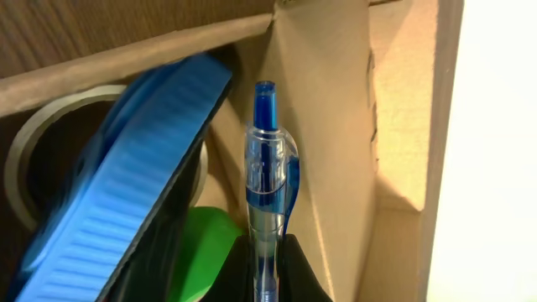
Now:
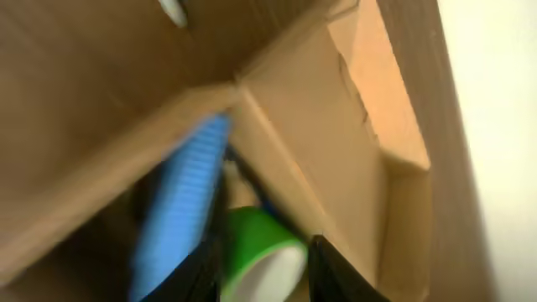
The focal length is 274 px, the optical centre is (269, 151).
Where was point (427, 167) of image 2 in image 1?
[419, 208]
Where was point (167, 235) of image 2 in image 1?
[78, 230]
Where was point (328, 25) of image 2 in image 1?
[371, 10]
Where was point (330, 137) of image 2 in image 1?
[344, 145]
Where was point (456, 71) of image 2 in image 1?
[455, 116]
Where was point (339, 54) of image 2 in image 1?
[370, 52]
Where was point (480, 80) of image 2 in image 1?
[476, 132]
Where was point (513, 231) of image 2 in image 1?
[457, 287]
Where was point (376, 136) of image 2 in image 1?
[377, 160]
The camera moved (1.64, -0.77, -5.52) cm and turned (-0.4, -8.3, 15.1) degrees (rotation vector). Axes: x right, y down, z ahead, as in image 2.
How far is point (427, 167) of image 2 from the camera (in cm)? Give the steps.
In image 1: (419, 208)
Lens distortion: small
Without the rotation = (419, 208) rotated by (0.4, 8.3, -15.1) degrees = (486, 161)
Disparity in x = 486 − 427 = 59 px
Pixels from centre = 486 − 269 = 217 px
Depth = (focal length × move right − pixels from centre × move ahead) ÷ disparity = (274 × 1.64 − 217 × (-5.52)) ÷ 59 = (449.36 − (-1197.84)) ÷ 59 = 1647.2 ÷ 59 = 27.9 cm
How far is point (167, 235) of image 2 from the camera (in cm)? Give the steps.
In image 1: (78, 230)
Lens distortion: small
Without the rotation = (78, 230) rotated by (0.4, 8.3, -15.1) degrees = (156, 260)
Disparity in y = 260 − 235 = 25 px
Pixels from centre = 260 − 151 = 109 px
Depth = (focal length × move down − pixels from centre × move ahead) ÷ disparity = (274 × (-0.77) − 109 × (-5.52)) ÷ 25 = (-210.98 − (-601.68)) ÷ 25 = 390.7 ÷ 25 = 15.6 cm
